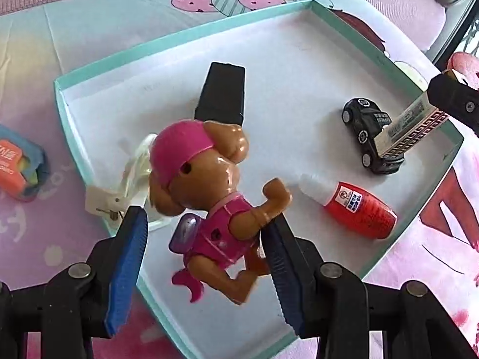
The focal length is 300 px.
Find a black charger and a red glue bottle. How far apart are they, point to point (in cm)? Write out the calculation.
Black charger: pixel (221, 94), depth ≈ 19.5 cm
Red glue bottle: pixel (355, 210), depth ≈ 17.6 cm
Gap across the image ≈ 11.6 cm
Depth gap = 19.5 - 17.6 = 1.9 cm
Straight-line distance = √(gap across the image² + depth gap²) = √(11.6² + 1.9²) = 11.8 cm
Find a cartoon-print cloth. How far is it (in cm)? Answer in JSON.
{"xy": [7, 45], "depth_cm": 27.2}
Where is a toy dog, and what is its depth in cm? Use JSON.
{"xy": [208, 192], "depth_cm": 10.7}
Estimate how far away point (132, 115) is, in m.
0.231
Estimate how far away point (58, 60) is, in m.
0.264
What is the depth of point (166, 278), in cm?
16.4
